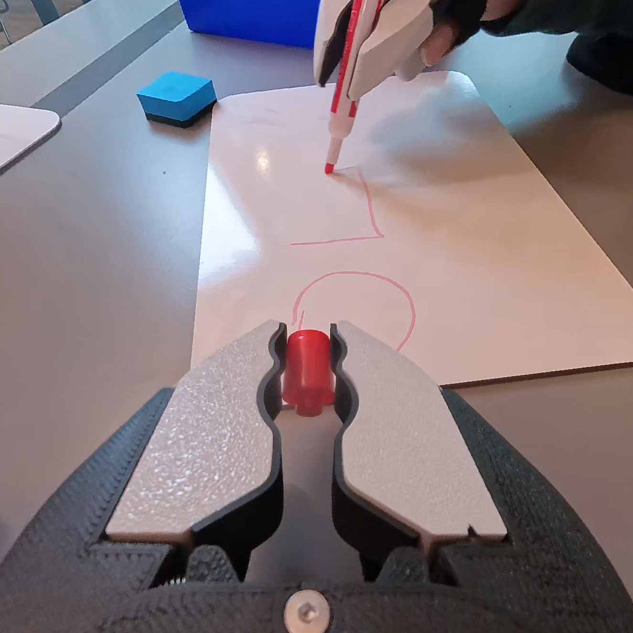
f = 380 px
Q1. How far from the camera would you say pixel 146,53 is? [centimeters]
A1. About 46.2 cm.

Q2. Nearer to camera: pixel 468,247, or pixel 237,70?
A2. Pixel 468,247.

Q3. which one is more distant pixel 458,456 or pixel 119,413
A3. Pixel 119,413.

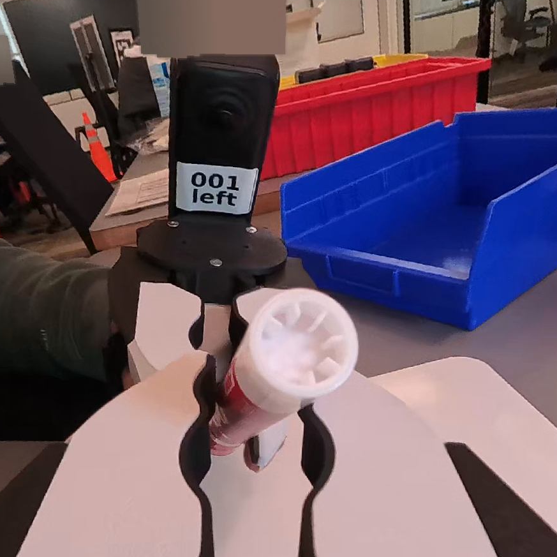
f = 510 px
Q4. How far from the camera would you say pixel 325,287 is? [centimeters]
A4. About 51.3 cm.

Q5. Nearer to camera: pixel 277,348, or pixel 518,393?
A5. Pixel 277,348.

Q6. which one is more distant pixel 358,433 or pixel 440,348
A6. Pixel 440,348.

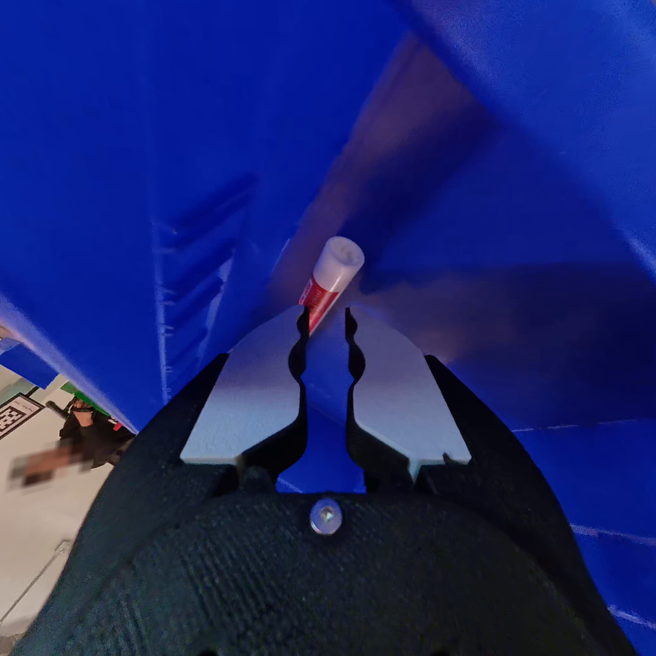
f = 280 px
Q7. How far from the camera would you say pixel 302,280 is? [centimeters]
A7. About 16.0 cm.

Q8. Nearer to camera: pixel 340,436, or pixel 185,365?
A8. Pixel 185,365.

Q9. which one is more distant pixel 282,257 or pixel 482,456
A9. Pixel 282,257.

